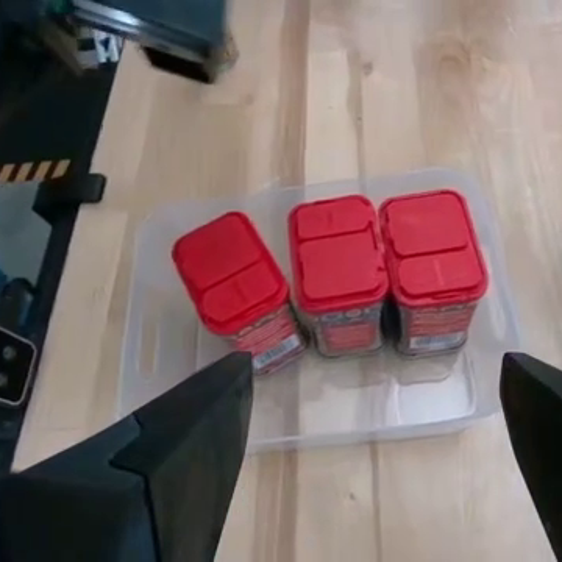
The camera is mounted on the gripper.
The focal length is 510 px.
<question>Q: distance between the red lid at <224, 259> and the red-lidded spice block at <439, 278> in cm?</question>
<answer>11.1</answer>
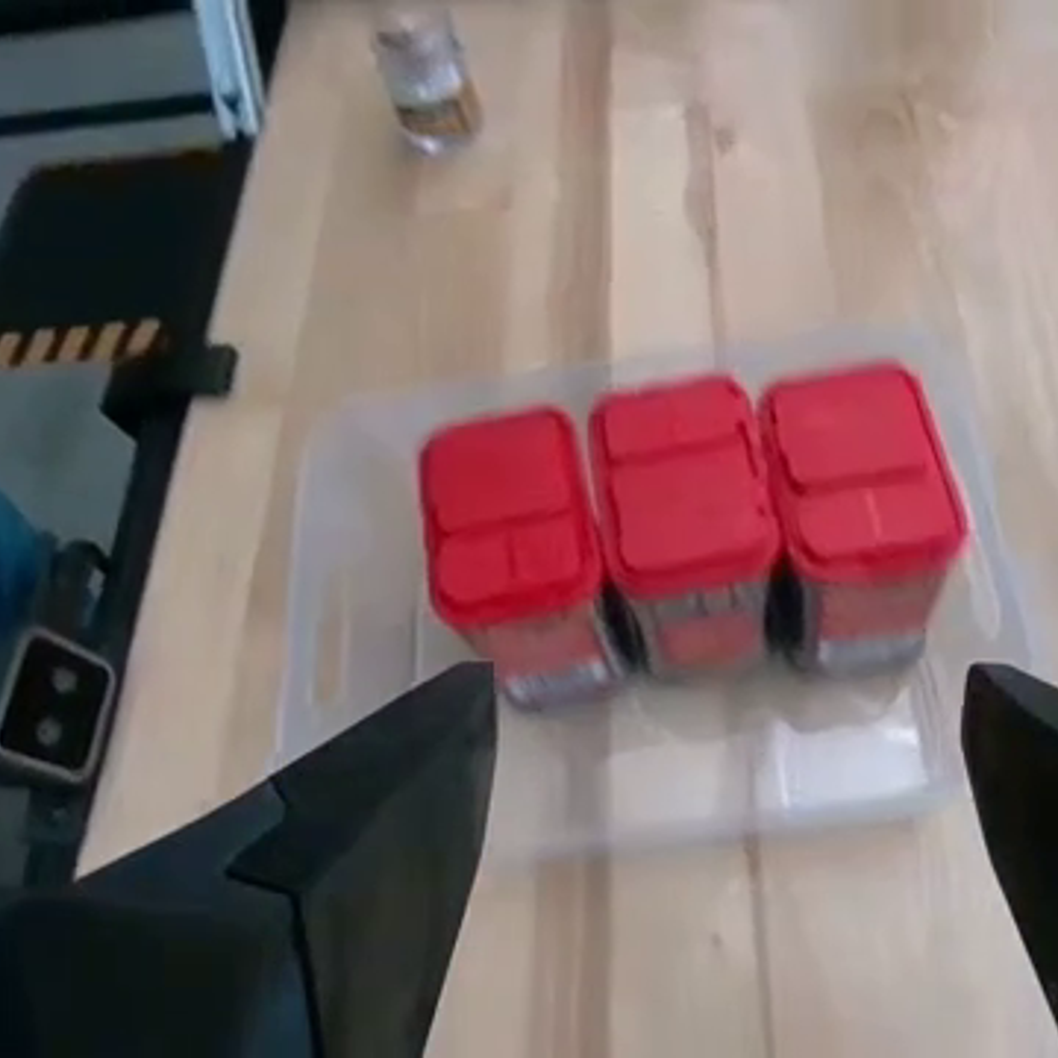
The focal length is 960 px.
<question>Q: distance between the red-lidded spice block at <874, 515> and the red lid at <512, 553> in cm?</question>
<answer>9.7</answer>
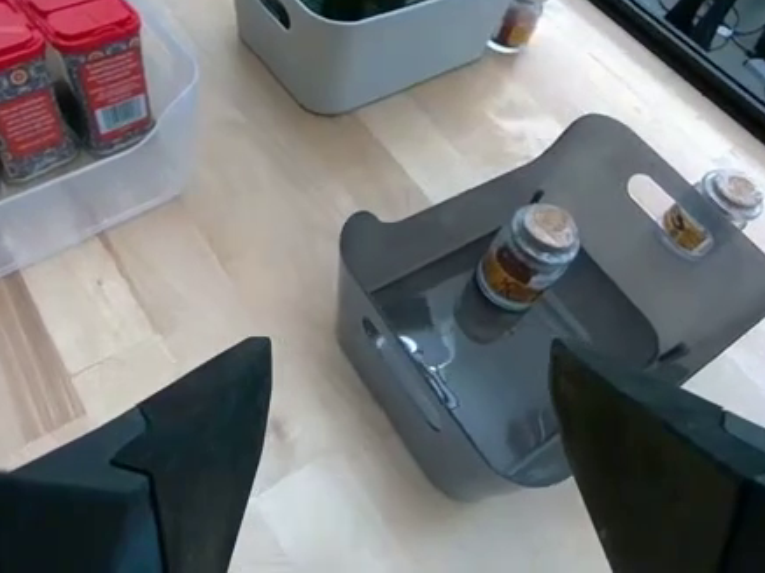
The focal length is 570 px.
<question>Q: distance between the jar at <534, 247> and the dark tray at <449, 354> in cm?</question>
<answer>7.5</answer>
